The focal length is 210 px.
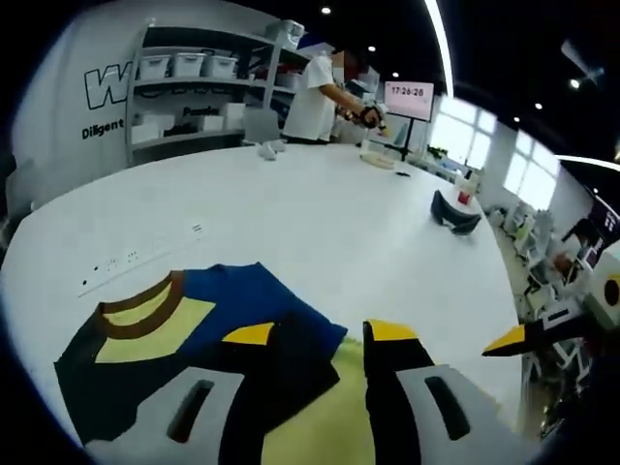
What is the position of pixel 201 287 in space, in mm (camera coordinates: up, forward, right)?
(-66, 215, -137)

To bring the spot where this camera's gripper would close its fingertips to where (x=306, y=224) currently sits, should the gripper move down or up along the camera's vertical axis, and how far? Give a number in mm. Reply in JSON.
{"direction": "up", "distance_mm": 66}

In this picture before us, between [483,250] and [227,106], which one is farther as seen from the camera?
[227,106]

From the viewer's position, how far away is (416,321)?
231 mm

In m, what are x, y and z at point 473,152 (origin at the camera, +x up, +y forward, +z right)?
(2.073, 3.855, 4.129)

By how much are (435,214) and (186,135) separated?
1951 mm

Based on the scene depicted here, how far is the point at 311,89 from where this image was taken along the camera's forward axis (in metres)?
1.101

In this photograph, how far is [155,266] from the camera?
22.0 cm

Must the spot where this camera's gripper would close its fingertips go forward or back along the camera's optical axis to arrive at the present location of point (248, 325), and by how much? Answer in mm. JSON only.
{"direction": "forward", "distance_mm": 65}

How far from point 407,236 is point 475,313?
0.227 meters

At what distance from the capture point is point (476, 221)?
448 millimetres

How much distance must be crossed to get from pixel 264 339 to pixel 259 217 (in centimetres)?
31.6

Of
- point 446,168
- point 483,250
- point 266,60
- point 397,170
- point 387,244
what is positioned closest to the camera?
point 387,244

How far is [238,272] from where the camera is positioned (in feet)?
0.818

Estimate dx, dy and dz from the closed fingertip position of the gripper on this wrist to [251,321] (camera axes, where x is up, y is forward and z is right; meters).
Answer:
(-0.042, 0.070, -0.063)

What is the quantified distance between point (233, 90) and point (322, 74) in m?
1.789

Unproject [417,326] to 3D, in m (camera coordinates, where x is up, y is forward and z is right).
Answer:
(-0.123, 0.222, 0.133)

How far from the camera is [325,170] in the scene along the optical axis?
762mm

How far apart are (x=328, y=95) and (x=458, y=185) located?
42.16 inches

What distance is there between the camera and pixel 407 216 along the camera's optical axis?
52.5 centimetres

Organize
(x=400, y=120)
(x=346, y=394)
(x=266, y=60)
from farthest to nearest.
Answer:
(x=266, y=60) > (x=400, y=120) > (x=346, y=394)

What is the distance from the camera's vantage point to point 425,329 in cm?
21.8

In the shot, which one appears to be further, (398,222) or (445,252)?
(398,222)

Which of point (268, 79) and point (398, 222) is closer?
point (398, 222)

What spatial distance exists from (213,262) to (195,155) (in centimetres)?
67.1

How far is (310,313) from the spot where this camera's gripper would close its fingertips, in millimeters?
93

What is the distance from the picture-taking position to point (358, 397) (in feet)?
0.465
